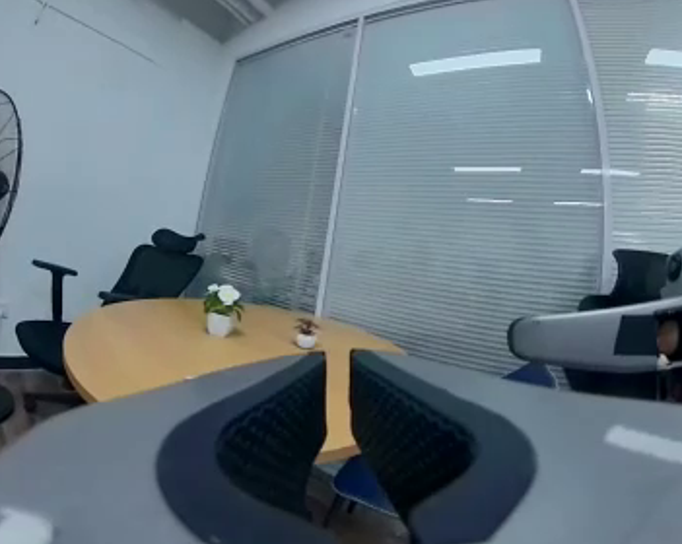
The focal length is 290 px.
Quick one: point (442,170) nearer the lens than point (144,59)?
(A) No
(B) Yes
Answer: B
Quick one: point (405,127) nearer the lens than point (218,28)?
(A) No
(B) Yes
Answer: B
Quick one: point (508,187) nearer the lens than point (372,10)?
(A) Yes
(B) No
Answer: A
